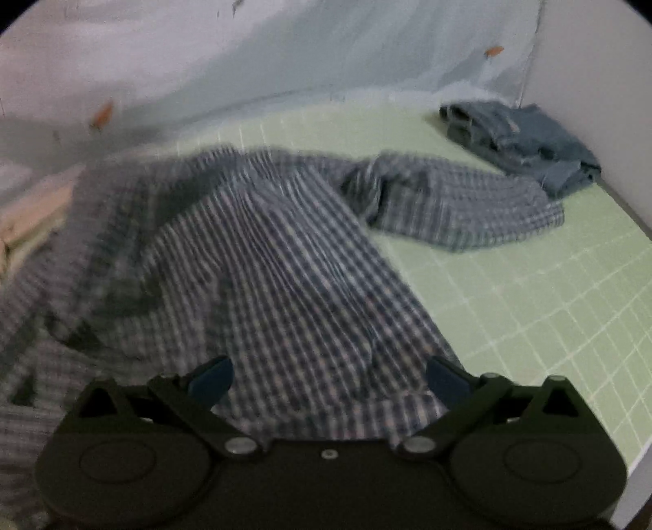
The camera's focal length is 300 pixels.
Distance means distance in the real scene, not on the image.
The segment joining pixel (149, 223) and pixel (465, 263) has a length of 0.31 m.
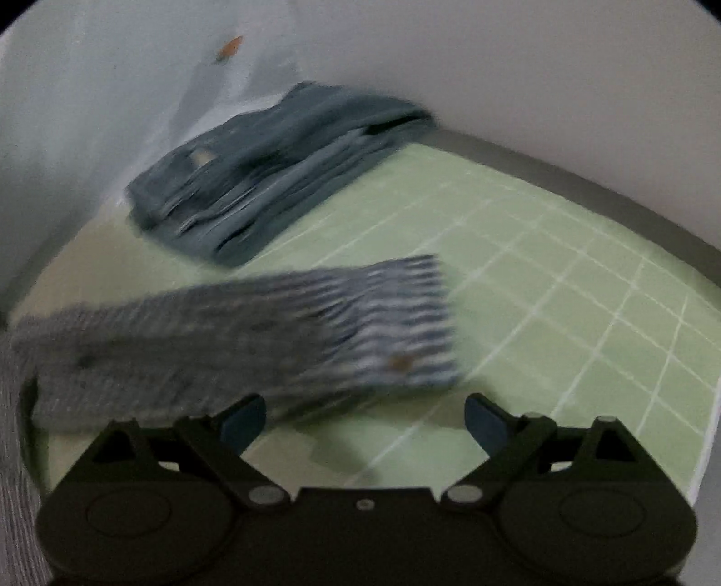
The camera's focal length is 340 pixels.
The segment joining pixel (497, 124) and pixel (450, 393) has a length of 0.30 m.
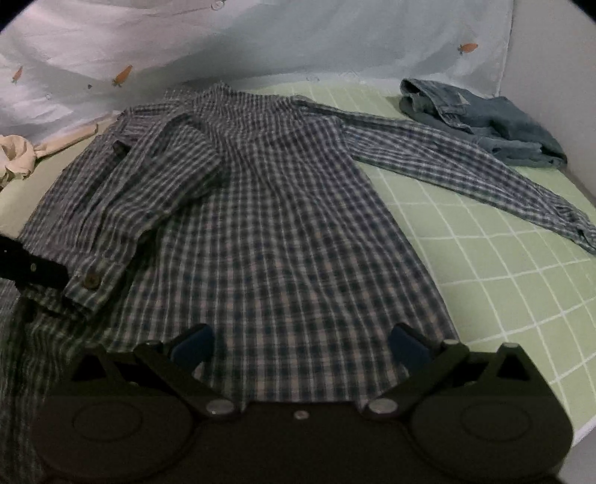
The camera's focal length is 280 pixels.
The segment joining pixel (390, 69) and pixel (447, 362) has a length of 0.67 m.
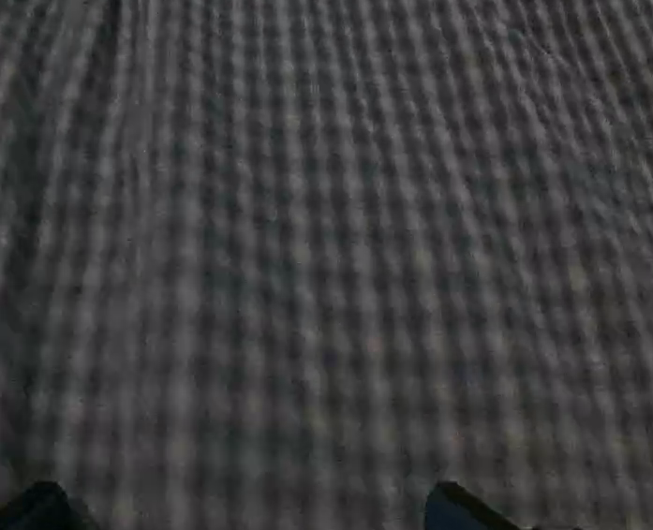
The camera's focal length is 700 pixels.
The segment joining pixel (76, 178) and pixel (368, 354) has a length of 0.10 m.
